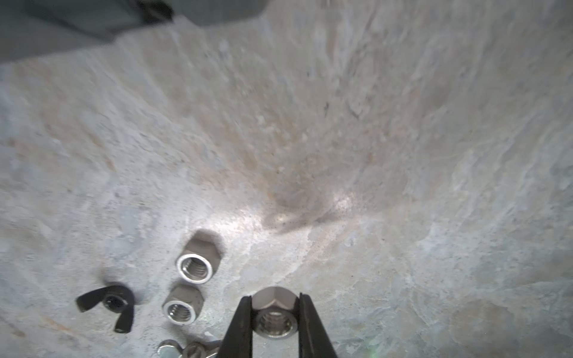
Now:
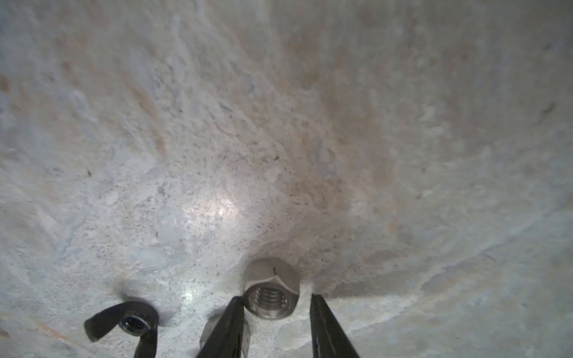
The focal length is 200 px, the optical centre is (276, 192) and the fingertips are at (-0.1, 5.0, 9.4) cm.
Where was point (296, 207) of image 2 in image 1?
[204, 192]
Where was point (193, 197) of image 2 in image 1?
[138, 196]
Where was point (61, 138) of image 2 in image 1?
[48, 170]
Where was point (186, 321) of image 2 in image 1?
[154, 296]
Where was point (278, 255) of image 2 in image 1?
[203, 229]
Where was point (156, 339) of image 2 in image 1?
[132, 313]
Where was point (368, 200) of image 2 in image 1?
[248, 180]
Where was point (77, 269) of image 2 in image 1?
[70, 265]
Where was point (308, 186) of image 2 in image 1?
[207, 176]
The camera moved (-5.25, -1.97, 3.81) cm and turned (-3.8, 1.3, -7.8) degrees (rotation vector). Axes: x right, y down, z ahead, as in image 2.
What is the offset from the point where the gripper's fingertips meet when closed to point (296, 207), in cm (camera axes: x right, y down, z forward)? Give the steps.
Match in image 1: (204, 192)
Lens distortion: small
Without the rotation = (204, 192) rotated by (3.8, -1.3, 7.8) degrees = (200, 168)
Shift in x = 200 − 296 = -96 px
Pixels from centre = 200 − 276 = -76 px
Depth = (focal length × move right − pixels from centre × move ahead) ÷ shift = (200 × (-5.25) − (-76) × 3.81) ÷ (-96) = (-1050 − (-289.56)) ÷ (-96) = -760.44 ÷ (-96) = 7.9 cm
Right of the camera = (x − centre x) × depth ÷ focal length = (296 − 276) × 7.9 ÷ 200 = 0.8 cm
Down from the camera = (y − centre y) × depth ÷ focal length = (207 − 192) × 7.9 ÷ 200 = 0.6 cm
Offset = (right, down, depth) − fingertips = (0.8, 0.6, 7.9) − (-0.1, 5.0, 9.4) = (0.9, -4.4, -1.5) cm
Between the fingers? no
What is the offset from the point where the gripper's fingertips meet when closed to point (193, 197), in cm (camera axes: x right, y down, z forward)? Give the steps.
Match in image 1: (138, 196)
Lens distortion: small
Without the rotation = (138, 196) rotated by (3.8, -1.3, 7.8) degrees = (132, 163)
Shift in x = 132 − 193 = -61 px
Pixels from centre = 132 − 276 = -144 px
Depth = (focal length × move right − pixels from centre × move ahead) ÷ shift = (200 × (-5.25) − (-144) × 3.81) ÷ (-61) = (-1050 − (-548.64)) ÷ (-61) = -501.36 ÷ (-61) = 8.2 cm
Right of the camera = (x − centre x) × depth ÷ focal length = (193 − 276) × 8.2 ÷ 200 = -3.4 cm
Down from the camera = (y − centre y) × depth ÷ focal length = (197 − 192) × 8.2 ÷ 200 = 0.2 cm
Offset = (right, down, depth) − fingertips = (-3.4, 0.2, 8.2) − (-0.1, 5.0, 9.4) = (-3.3, -4.8, -1.2) cm
Between the fingers? no
